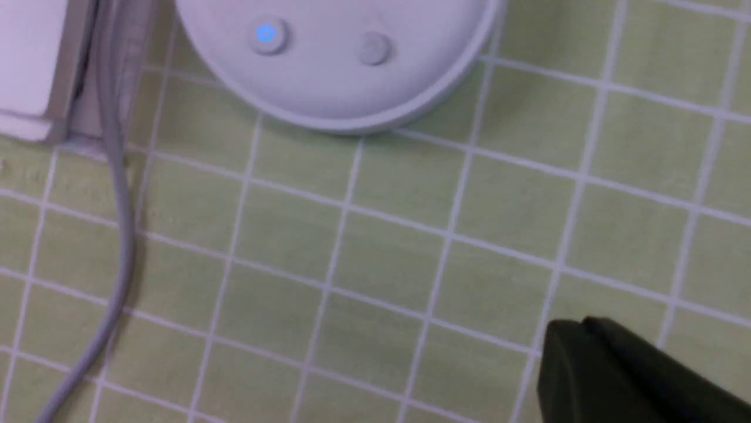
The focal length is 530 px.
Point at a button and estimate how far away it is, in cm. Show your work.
Pixel: (374, 53)
Opposite edges: (372, 65), (377, 32)
Span in the image = √((377 − 372)² + (65 − 32)²) = 33 px
Actual span ≈ 1.2 cm
Depth = focal length × actual span ÷ span in the image = 530 × 1.2 ÷ 33 = 19.3 cm
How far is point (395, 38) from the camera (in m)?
0.203
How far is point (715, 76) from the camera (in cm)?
21.8
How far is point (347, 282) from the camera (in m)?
0.242
